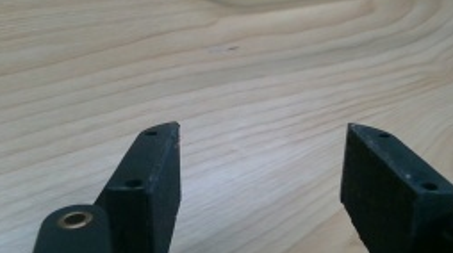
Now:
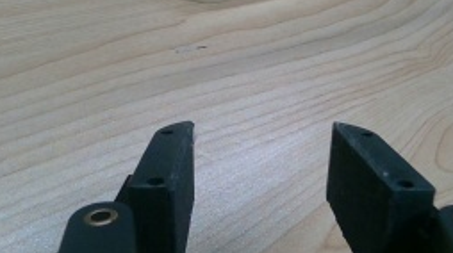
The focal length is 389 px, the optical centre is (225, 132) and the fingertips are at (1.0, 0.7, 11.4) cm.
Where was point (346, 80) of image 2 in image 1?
[368, 88]
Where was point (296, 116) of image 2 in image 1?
[323, 119]
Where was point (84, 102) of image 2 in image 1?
[124, 93]
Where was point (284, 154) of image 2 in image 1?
[313, 153]
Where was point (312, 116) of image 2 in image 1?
[338, 120]
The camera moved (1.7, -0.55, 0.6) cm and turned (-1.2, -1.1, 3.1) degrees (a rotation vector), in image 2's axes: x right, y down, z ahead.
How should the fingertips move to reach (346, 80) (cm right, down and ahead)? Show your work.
In image 1: (368, 88)
Lens distortion: small
Without the rotation = (368, 88) rotated by (1.2, 1.1, -3.1) degrees = (374, 71)
Shift in x = 374 − 346 = 28 px
Pixels from centre = 374 − 225 = 149 px
Depth = (focal length × move right − pixels from centre × move ahead) ÷ shift = (389 × 1.7 − 149 × 0.6) ÷ 28 = (661.3 − 89.4) ÷ 28 = 571.9 ÷ 28 = 20.4 cm
Right of the camera = (x − centre x) × depth ÷ focal length = (346 − 225) × 20.4 ÷ 389 = 6.3 cm
Down from the camera = (y − centre y) × depth ÷ focal length = (80 − 132) × 20.4 ÷ 389 = -2.7 cm
Offset = (right, down, depth) − fingertips = (6.3, -2.7, 20.4) − (1.0, 0.7, 11.4) = (5.3, -3.4, 9.0) cm
Would closing now pinch that exact spot? no
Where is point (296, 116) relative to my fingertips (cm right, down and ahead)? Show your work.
In image 1: (323, 119)
Lens distortion: small
Without the rotation = (323, 119) rotated by (1.2, 1.1, -3.1) degrees = (330, 105)
Shift in x = 330 − 296 = 34 px
Pixels from centre = 330 − 225 = 105 px
Depth = (focal length × move right − pixels from centre × move ahead) ÷ shift = (389 × 1.7 − 105 × 0.6) ÷ 34 = (661.3 − 63) ÷ 34 = 598.3 ÷ 34 = 17.6 cm
Right of the camera = (x − centre x) × depth ÷ focal length = (296 − 225) × 17.6 ÷ 389 = 3.2 cm
Down from the camera = (y − centre y) × depth ÷ focal length = (116 − 132) × 17.6 ÷ 389 = -0.7 cm
Offset = (right, down, depth) − fingertips = (3.2, -0.7, 17.6) − (1.0, 0.7, 11.4) = (2.2, -1.4, 6.2) cm
Would closing now pinch that exact spot? no
